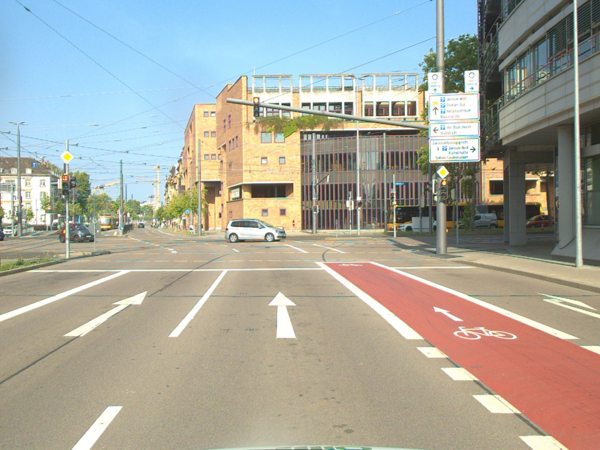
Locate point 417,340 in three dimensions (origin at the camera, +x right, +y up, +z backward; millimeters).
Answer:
(1516, -1420, -7855)

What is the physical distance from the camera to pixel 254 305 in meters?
10.8

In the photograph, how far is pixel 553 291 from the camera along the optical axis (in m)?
13.0

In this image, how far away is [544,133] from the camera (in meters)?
22.5

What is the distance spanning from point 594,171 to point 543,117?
239 centimetres

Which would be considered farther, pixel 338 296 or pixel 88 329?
pixel 338 296

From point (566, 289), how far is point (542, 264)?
534 centimetres

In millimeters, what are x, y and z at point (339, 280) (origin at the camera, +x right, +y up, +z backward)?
(988, -1331, -15221)

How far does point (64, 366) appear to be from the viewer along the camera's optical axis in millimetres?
6307

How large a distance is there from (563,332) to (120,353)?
228 inches

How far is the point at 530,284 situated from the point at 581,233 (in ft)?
13.5

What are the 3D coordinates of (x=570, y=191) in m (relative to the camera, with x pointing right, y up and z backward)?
(8.96, 1.05, -20.15)

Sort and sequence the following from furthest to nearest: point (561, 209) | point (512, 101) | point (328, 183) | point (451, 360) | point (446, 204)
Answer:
point (328, 183) → point (446, 204) → point (512, 101) → point (561, 209) → point (451, 360)

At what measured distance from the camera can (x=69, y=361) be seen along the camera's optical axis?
6.49 m

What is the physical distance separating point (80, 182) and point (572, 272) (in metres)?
18.5

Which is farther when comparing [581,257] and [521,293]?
[581,257]

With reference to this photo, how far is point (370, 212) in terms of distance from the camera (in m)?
78.5

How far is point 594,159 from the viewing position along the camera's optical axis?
20369 millimetres

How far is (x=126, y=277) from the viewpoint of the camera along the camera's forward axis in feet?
52.5

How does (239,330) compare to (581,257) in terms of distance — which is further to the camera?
(581,257)

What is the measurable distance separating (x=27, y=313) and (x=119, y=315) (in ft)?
4.97

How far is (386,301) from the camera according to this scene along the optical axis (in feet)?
37.1

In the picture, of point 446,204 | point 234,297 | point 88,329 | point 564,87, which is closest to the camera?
point 88,329
